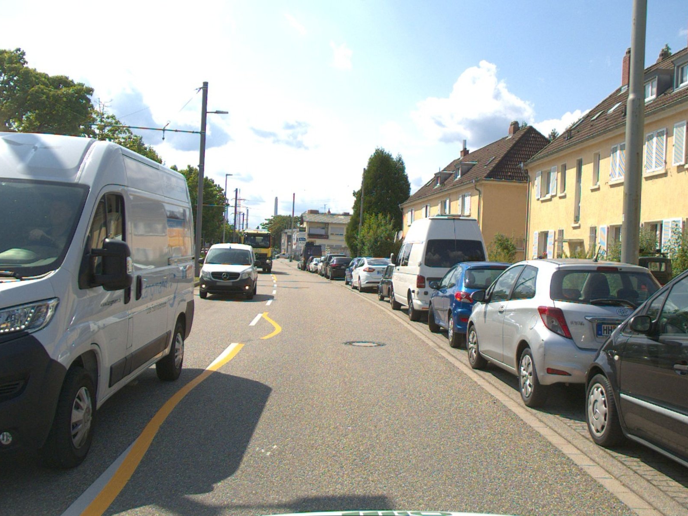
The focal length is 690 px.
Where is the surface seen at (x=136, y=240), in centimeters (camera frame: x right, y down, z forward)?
(-192, -15, 645)

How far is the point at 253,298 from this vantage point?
23.2 m

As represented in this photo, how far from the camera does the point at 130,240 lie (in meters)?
6.47

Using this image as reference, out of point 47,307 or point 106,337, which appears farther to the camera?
point 106,337

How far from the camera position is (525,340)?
7.53m

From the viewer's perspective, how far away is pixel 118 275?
5.64 meters

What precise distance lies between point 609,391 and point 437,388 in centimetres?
270

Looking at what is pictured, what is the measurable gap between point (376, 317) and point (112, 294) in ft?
39.3

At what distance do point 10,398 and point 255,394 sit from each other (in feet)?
10.4

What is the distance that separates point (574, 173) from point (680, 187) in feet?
28.8

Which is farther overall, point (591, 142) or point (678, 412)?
point (591, 142)

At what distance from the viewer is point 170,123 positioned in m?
37.7

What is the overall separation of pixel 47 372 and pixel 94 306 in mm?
608

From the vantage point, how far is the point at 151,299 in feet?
22.6

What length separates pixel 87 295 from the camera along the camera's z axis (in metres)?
5.21

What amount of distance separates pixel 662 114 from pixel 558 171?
9.65 m

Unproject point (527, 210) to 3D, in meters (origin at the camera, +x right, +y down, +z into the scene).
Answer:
(9.66, -2.37, 36.38)

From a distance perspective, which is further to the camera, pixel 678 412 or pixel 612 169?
pixel 612 169

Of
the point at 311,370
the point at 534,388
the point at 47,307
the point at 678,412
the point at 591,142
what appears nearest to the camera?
the point at 678,412

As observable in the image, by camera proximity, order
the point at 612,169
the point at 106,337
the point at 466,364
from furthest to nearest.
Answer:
the point at 612,169, the point at 466,364, the point at 106,337

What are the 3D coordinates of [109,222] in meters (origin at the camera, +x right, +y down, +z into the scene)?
(-2.21, -0.32, 6.61)

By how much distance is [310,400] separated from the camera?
730 centimetres

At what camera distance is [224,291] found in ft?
75.1
